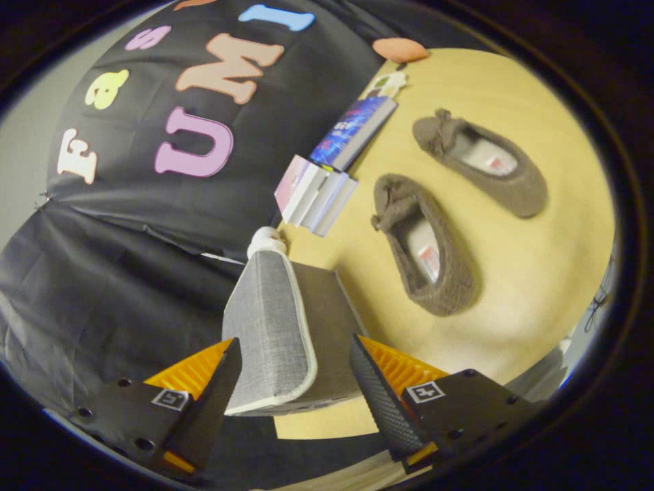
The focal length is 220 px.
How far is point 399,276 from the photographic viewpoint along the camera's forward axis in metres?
0.318

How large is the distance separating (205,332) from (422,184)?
810 millimetres

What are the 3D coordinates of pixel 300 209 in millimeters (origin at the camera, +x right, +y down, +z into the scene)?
(-59, -93, 497)

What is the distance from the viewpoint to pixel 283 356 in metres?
0.188

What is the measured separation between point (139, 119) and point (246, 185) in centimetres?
60.4

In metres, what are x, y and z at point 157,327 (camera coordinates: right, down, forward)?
(-0.554, 0.314, 0.537)

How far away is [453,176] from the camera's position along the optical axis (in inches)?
11.07

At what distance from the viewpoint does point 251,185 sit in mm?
846

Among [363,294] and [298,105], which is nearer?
[363,294]

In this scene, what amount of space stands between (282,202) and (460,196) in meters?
0.439

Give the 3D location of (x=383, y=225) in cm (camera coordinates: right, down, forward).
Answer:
(6.5, -2.6, 24.6)

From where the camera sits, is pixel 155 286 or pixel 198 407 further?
pixel 155 286

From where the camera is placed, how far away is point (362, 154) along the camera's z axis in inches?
19.48

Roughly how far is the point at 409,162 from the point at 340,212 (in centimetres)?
20.3

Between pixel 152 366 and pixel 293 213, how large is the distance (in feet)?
2.227

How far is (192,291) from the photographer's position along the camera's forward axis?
74.7 centimetres

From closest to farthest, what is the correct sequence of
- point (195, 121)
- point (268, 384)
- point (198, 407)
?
1. point (198, 407)
2. point (268, 384)
3. point (195, 121)

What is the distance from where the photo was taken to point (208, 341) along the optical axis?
63.3cm

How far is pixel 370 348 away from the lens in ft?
0.401

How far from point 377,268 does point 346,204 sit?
0.663 ft

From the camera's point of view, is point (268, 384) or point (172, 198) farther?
point (172, 198)

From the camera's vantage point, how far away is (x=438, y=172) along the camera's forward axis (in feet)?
1.005

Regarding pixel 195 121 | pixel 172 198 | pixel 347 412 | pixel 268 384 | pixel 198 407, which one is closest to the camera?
pixel 198 407
